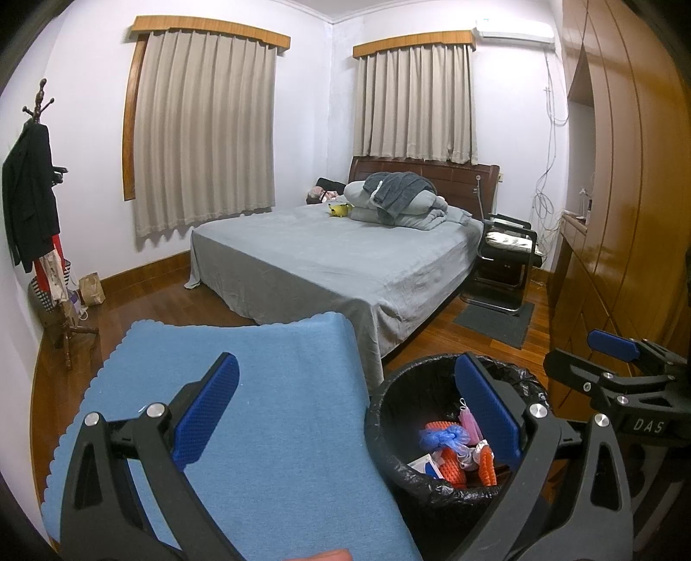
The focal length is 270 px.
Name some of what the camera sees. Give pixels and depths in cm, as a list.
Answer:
- black-lined trash bin (391,388): 45.0 cm
- blue-clothed table (268,388): 44.6 cm

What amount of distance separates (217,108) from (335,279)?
7.430 feet

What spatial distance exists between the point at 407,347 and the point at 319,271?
63.8cm

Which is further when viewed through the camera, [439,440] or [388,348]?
[388,348]

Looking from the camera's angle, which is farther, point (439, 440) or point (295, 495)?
point (439, 440)

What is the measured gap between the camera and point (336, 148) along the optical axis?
3252 millimetres

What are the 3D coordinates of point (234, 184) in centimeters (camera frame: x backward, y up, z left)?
(-243.8, 101.7, 116.5)

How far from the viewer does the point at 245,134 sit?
7.555 ft

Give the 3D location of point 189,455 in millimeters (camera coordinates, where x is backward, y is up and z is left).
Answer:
(-68, -62, 57)

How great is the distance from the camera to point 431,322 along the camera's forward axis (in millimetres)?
1584

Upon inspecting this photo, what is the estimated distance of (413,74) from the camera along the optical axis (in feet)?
7.20

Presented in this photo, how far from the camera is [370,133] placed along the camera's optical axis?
9.260 ft

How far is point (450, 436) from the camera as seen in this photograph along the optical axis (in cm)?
41.1

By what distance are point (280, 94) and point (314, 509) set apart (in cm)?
343.2

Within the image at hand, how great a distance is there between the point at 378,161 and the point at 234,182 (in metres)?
1.64

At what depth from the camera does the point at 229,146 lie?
2.23 meters

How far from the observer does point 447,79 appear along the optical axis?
79.32 inches

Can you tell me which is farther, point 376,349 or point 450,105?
point 450,105
